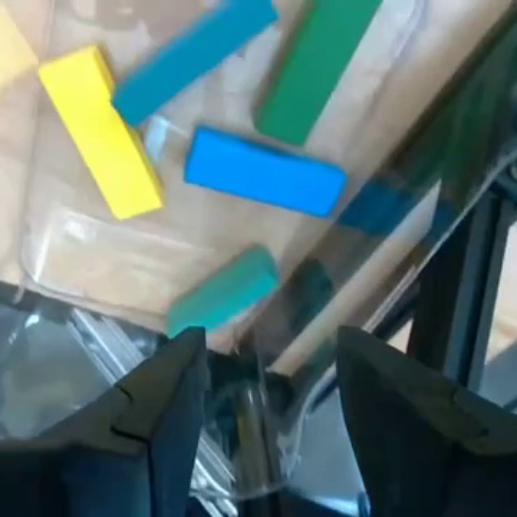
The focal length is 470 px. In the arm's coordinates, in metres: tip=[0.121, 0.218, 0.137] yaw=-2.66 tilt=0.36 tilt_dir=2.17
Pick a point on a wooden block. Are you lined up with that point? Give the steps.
Wooden block: pixel (76, 79)
Where the gripper would land: (233, 100)
Offset right in the image ≈ -0.066 m
Offset up in the image ≈ 0.016 m
Image right, in the arm's axes = (cos(yaw), sin(yaw)) = (cos(-2.66), sin(-2.66)) = (-0.886, -0.463)
Image up, in the arm's axes = (-sin(yaw), cos(yaw)) = (0.463, -0.886)
Move = offset right * image right + offset up * image up = -0.066 * (-0.886, -0.463) + 0.016 * (0.463, -0.886) = (0.066, 0.016) m
New position = tip + move = (0.121, 0.218) + (0.066, 0.016) = (0.187, 0.234) m
Length of the move = sqrt(0.066^2 + 0.016^2) = 0.068 m
Lined up (within 0.02 m)? 0.068 >= 0.02, so no
